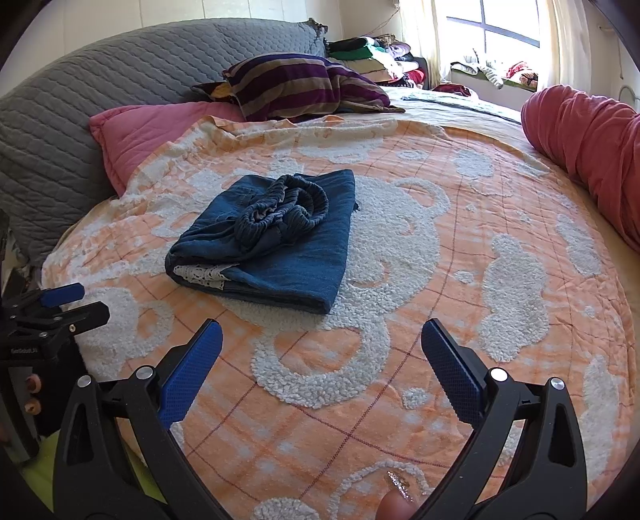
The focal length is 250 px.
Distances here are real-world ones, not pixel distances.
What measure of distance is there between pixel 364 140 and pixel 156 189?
50.3 centimetres

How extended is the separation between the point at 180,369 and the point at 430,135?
0.649 m

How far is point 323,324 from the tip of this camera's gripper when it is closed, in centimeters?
7.1

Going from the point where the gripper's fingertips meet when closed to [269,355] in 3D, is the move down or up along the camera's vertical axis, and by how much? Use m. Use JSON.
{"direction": "down", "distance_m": 0.042}

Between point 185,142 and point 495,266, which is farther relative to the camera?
point 185,142

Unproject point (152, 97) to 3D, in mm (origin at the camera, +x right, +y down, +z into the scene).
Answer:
(-578, -547, 574)

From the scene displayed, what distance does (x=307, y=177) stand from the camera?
375mm

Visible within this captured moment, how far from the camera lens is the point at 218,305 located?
22.5 cm

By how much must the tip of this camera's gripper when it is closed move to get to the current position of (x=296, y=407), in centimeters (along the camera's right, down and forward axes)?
(-1.7, 6.7, 1.7)

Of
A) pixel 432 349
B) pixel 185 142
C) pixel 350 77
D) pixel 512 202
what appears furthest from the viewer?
pixel 350 77

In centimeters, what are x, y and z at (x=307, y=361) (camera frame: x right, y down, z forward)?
(-0.9, 7.9, 17.4)

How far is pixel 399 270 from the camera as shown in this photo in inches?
9.40

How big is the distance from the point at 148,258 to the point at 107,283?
0.080 metres

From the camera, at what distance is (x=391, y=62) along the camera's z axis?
1389 mm

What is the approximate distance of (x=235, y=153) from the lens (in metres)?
0.566

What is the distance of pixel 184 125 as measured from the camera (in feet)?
1.851

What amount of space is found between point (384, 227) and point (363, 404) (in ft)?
0.671

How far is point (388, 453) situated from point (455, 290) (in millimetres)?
160

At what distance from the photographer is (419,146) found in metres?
0.480

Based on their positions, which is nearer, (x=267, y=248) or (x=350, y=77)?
(x=267, y=248)

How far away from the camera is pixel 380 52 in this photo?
1.353 meters

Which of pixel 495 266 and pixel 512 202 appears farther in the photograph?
pixel 512 202

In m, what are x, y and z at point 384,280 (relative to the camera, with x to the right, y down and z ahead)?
(0.062, 0.024, 0.231)

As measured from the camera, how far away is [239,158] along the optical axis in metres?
0.533

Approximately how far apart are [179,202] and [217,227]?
0.247 meters

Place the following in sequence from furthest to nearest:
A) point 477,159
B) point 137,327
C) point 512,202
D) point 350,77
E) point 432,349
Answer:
point 350,77 → point 477,159 → point 512,202 → point 137,327 → point 432,349

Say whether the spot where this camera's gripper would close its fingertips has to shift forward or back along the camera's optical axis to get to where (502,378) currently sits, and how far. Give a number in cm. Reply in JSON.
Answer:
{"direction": "back", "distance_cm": 7.3}
